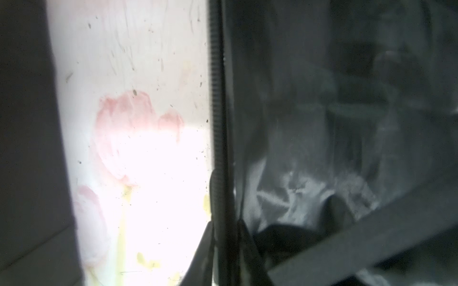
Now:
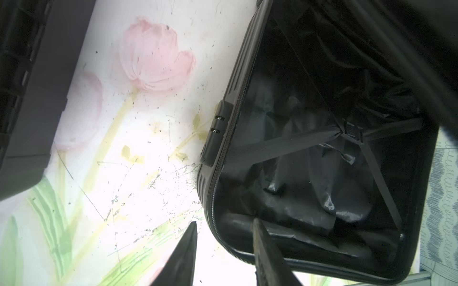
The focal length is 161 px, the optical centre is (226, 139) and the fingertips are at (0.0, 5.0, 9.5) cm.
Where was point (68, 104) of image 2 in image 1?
[78, 223]
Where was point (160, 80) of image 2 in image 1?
[149, 166]
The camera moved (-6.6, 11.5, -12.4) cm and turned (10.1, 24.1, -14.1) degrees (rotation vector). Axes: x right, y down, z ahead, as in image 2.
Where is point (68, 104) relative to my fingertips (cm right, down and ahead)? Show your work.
In image 1: (78, 223)
Lens distortion: small
Corrected for the turn = (78, 223) rotated by (-10.1, -24.1, 14.1) degrees = (-271, 275)
Shift in x = -271 - 68 = -339 px
Pixels from centre = -271 - 226 = -497 px
Depth = (focal length · move right - pixels from centre · move ahead) / shift = (161 · (-6.6) - (-497) · (-12.4)) / (-339) = (-1062.6 - 6162.8) / (-339) = -7225.4 / (-339) = 21.3 cm
Right of the camera ≈ -21.0 cm
Down from the camera ≈ -4.3 cm
From the fingertips = (right, down, depth) - fingertips = (-21.0, -4.3, 21.3) - (0.0, 5.0, 9.5) = (-21.0, -9.3, 11.8) cm
Would the fingertips close on that exact spot? no
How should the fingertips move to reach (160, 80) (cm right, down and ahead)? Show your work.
In image 1: (149, 166)
Lens distortion: small
Corrected for the turn = (149, 166) rotated by (-10.1, -24.1, 14.1) degrees = (18, 174)
Shift in x = 18 - 160 = -142 px
Pixels from centre = 18 - 226 = -208 px
Depth = (focal length · move right - pixels from centre · move ahead) / shift = (161 · (-6.6) - (-208) · (-12.4)) / (-142) = (-1062.6 - 2579.2) / (-142) = -3641.8 / (-142) = 25.6 cm
Right of the camera ≈ -10.5 cm
Down from the camera ≈ -8.8 cm
From the fingertips = (right, down, depth) - fingertips = (-10.5, -8.8, 25.6) - (0.0, 5.0, 9.5) = (-10.5, -13.8, 16.1) cm
Would the fingertips close on that exact spot? no
